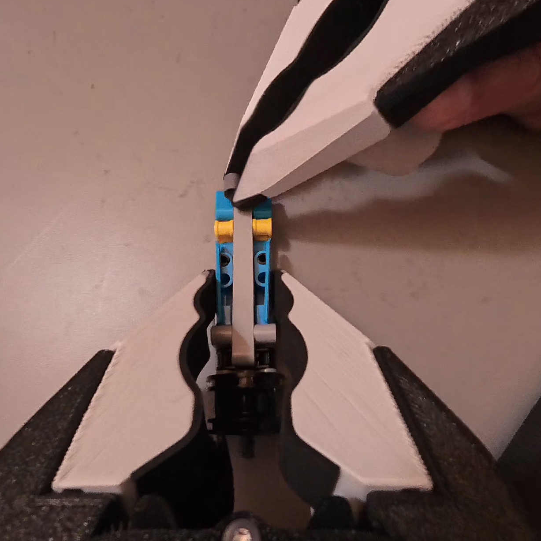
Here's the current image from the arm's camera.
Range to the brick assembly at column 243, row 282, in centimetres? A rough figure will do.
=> Around 14 cm.
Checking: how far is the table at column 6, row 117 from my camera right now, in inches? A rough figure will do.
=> Roughly 7 in.
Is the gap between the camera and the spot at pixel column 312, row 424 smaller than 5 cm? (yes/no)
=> no
